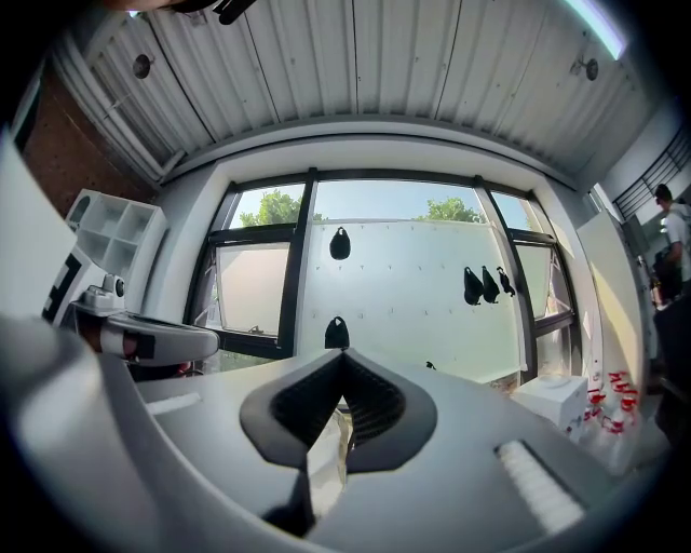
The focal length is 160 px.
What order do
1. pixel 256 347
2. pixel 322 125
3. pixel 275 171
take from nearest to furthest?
1. pixel 256 347
2. pixel 322 125
3. pixel 275 171

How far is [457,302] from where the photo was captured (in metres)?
0.964

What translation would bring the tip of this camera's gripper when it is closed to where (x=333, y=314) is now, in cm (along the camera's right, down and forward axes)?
(-7.5, 22.8, 89.8)

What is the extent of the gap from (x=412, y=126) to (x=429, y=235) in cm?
93.4

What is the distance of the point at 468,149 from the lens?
41.38 inches

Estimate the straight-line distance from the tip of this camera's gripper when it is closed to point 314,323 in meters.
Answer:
0.949

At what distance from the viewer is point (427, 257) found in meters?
1.093

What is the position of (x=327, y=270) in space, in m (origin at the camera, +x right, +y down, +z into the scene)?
(-0.126, 0.002, 1.110)

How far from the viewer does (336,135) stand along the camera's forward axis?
45.45 inches

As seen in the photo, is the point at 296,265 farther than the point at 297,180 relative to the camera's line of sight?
No

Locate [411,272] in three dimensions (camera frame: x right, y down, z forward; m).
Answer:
(0.447, 0.016, 1.063)

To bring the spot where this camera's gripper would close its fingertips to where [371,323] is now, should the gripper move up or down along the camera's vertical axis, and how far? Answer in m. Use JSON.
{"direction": "down", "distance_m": 0.274}

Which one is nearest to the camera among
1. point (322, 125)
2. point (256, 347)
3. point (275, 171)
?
point (256, 347)

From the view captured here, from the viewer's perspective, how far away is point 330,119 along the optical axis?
108.0 centimetres

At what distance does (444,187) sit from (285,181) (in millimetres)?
1544

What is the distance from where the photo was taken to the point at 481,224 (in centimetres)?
116.9

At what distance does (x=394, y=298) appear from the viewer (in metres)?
1.010

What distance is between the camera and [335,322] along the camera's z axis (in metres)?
0.984

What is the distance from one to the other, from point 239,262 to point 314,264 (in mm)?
703

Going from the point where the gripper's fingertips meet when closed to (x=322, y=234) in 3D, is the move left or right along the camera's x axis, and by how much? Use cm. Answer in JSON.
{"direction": "left", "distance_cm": 17.4}

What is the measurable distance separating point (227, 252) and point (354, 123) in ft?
5.081

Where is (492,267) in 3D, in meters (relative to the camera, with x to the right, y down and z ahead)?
(1.151, -0.023, 1.027)

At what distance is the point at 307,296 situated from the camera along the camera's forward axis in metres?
1.057

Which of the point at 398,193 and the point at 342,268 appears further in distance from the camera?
the point at 398,193

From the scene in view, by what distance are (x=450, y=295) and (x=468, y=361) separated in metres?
0.453

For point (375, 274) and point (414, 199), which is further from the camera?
point (414, 199)

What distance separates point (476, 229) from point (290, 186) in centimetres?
174.2
